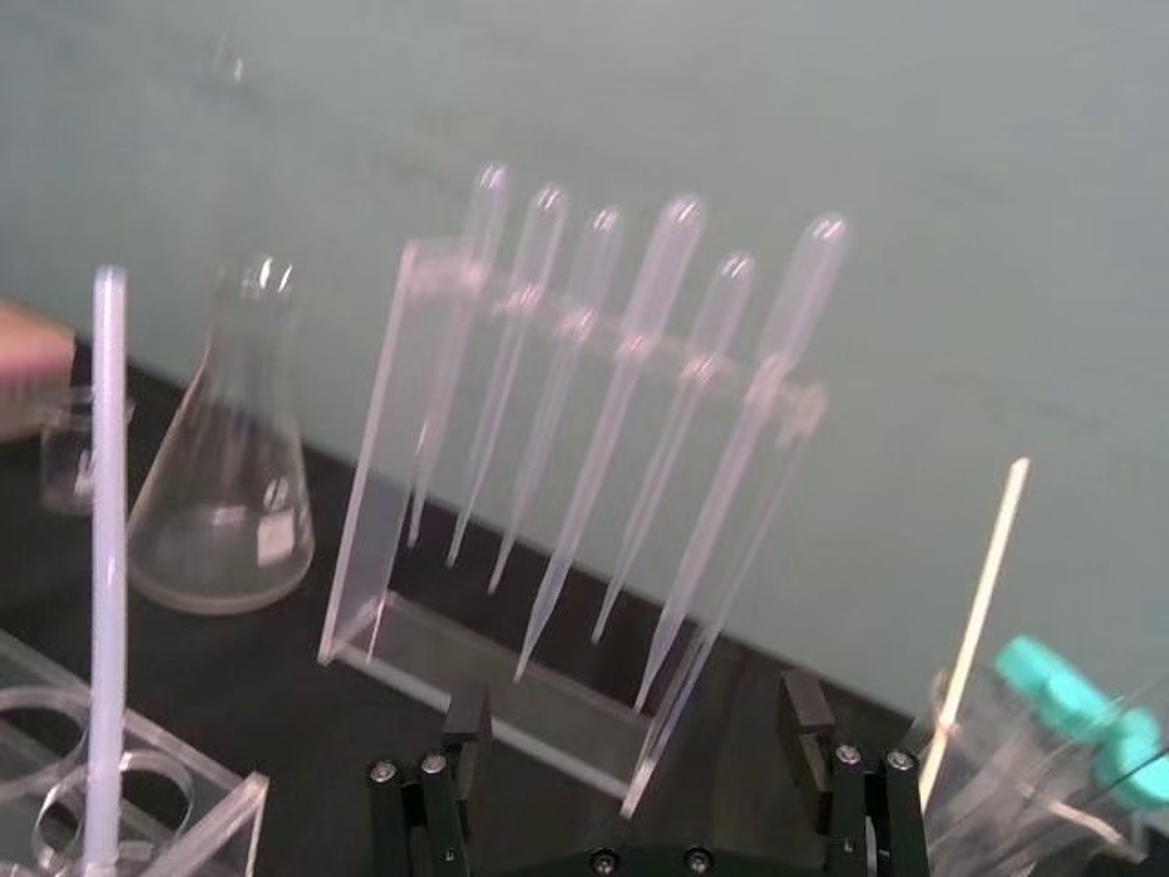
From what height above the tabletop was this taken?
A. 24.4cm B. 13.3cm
A
